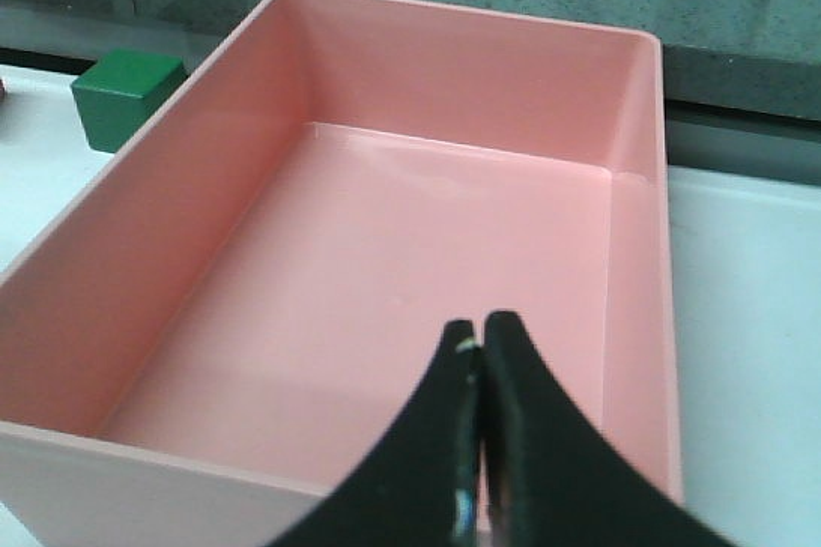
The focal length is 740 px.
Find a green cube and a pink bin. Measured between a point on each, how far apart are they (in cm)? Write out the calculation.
Green cube: at (118, 93), depth ≈ 45.6 cm
Pink bin: at (379, 169), depth ≈ 48.2 cm
Gap across the image ≈ 16.3 cm
Depth gap = 48.2 − 45.6 = 2.6 cm
Straight-line distance = √(gap across the image² + depth gap²) = √(16.3² + 2.6²) = 16.5 cm
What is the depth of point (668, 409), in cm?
24.5
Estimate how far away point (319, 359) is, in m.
0.359
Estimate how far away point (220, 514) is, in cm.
22.8
